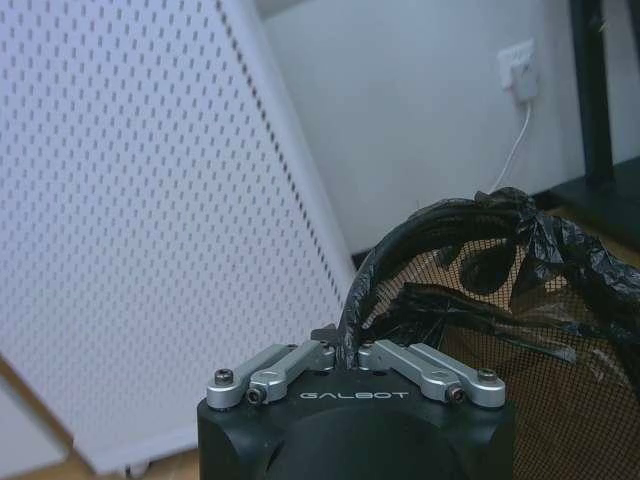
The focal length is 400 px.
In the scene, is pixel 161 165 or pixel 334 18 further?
pixel 334 18

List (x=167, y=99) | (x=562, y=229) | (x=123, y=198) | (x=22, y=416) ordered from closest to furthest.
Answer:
(x=562, y=229)
(x=167, y=99)
(x=123, y=198)
(x=22, y=416)

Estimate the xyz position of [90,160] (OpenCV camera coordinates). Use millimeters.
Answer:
(-292, -111, 492)

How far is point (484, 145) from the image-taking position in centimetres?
100.7

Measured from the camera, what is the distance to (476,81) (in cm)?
94.4

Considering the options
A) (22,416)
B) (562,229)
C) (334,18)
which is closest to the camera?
(562,229)

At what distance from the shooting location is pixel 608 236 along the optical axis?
0.845 meters

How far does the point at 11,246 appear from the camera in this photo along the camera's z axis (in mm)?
535

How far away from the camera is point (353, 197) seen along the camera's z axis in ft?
3.501

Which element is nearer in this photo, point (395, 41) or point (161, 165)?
point (161, 165)

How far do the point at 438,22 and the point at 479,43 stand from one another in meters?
0.110

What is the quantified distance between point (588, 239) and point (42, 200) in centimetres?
59.9

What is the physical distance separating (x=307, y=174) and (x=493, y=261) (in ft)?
1.050

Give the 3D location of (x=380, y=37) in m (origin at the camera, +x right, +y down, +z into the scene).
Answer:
(0.136, -0.489, 0.905)

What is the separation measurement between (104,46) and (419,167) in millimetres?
776

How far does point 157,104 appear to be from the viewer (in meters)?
0.469

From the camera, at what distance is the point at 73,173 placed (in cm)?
49.8

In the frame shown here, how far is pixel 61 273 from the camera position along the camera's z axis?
0.553 m

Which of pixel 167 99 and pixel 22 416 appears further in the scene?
pixel 22 416

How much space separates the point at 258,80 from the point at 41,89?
0.254m

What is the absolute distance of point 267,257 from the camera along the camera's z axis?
0.556 m

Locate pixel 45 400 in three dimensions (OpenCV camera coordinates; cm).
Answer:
(-45.8, 25.2, 64.8)

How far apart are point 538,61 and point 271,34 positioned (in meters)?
0.633
